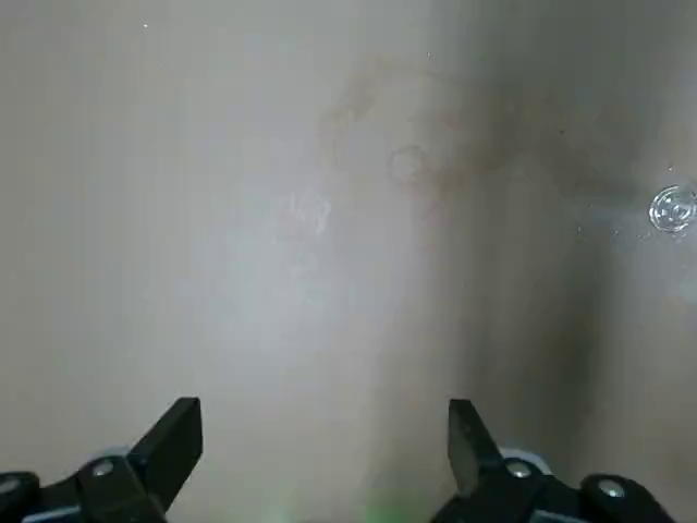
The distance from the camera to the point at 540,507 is 8.8 centimeters.
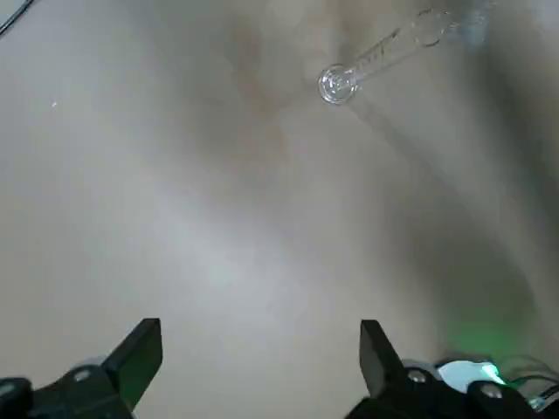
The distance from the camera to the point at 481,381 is 9.4 centimeters.
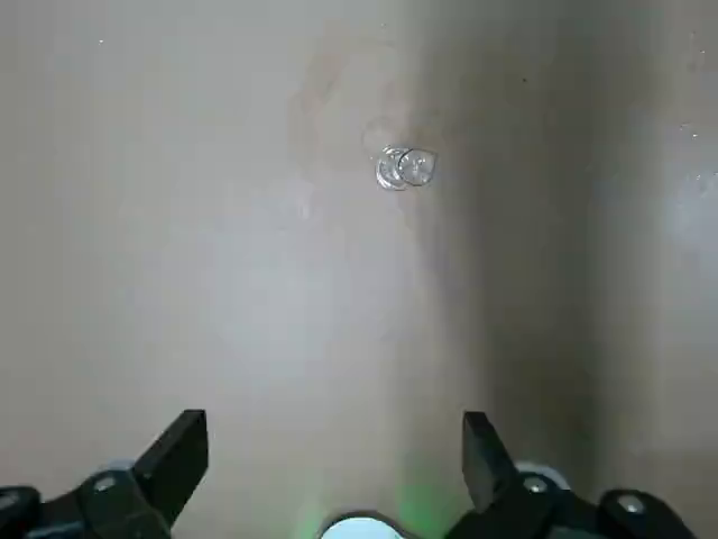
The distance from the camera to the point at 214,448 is 69.4 centimeters.
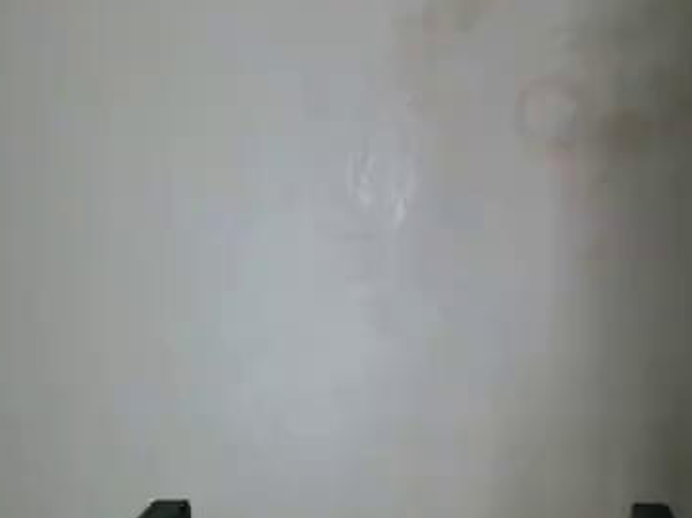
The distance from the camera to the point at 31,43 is 61.3 centimeters.
